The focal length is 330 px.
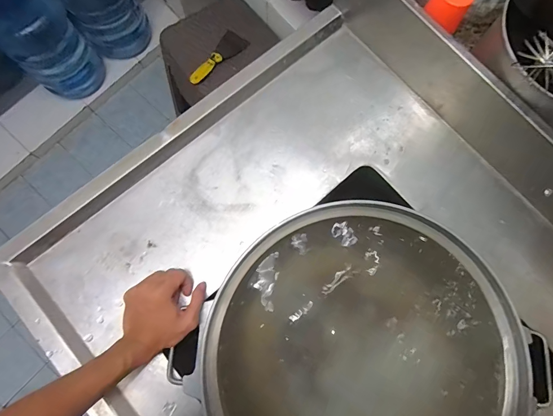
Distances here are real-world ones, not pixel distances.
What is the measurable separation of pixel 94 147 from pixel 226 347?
1.34 meters

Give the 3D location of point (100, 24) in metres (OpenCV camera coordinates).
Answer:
(-0.690, -0.721, 1.289)

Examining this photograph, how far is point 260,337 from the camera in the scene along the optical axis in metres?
0.55

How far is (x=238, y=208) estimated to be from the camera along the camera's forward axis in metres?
0.55

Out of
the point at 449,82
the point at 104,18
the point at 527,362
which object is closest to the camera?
the point at 527,362

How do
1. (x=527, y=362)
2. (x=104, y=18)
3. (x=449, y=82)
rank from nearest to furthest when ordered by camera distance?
(x=527, y=362) < (x=449, y=82) < (x=104, y=18)

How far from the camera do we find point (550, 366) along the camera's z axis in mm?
507

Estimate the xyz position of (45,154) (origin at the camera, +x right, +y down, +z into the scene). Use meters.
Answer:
(-0.991, -0.231, 1.409)

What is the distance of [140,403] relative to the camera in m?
0.48

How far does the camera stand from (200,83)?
2.814 feet

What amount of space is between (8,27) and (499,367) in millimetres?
1761

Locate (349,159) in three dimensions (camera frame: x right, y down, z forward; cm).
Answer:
(12.7, -8.4, 57.4)

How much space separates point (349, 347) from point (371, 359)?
4.2 centimetres

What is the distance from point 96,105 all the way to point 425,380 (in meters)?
1.57

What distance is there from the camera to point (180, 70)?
3.151 feet

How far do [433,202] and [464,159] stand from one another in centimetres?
10.0

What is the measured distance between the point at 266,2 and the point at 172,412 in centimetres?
92.9

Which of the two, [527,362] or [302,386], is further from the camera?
[302,386]

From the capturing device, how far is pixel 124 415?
1.531ft

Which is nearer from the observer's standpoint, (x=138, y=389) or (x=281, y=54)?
(x=138, y=389)

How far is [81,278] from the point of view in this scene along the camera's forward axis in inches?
20.20

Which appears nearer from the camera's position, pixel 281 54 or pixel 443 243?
pixel 443 243

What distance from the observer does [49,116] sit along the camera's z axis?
137.5 centimetres
